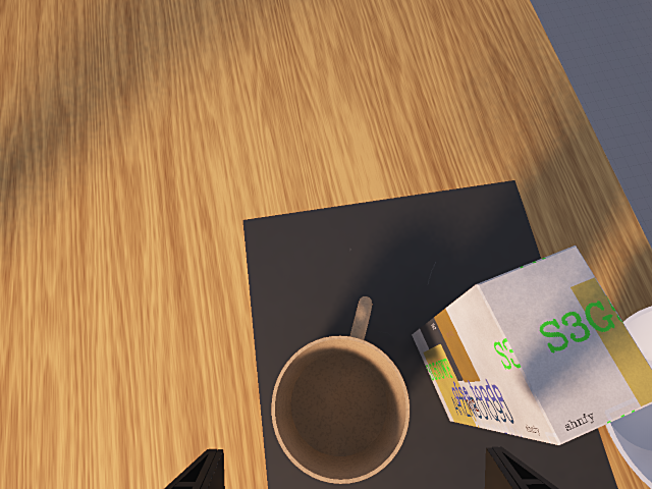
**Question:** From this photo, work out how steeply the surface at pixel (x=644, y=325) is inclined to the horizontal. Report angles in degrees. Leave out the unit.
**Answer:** 62

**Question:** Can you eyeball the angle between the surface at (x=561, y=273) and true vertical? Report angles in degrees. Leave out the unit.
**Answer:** 90

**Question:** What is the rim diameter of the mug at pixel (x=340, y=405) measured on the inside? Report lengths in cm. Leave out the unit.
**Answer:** 8.1

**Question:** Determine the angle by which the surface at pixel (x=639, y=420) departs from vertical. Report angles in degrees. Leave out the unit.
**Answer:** 90

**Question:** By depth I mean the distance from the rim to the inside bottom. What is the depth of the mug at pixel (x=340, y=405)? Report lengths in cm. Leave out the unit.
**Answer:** 8.6

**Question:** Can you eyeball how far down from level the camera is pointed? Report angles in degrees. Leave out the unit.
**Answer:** 71

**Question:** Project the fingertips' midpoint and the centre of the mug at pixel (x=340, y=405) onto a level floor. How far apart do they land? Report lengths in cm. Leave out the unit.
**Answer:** 1.9

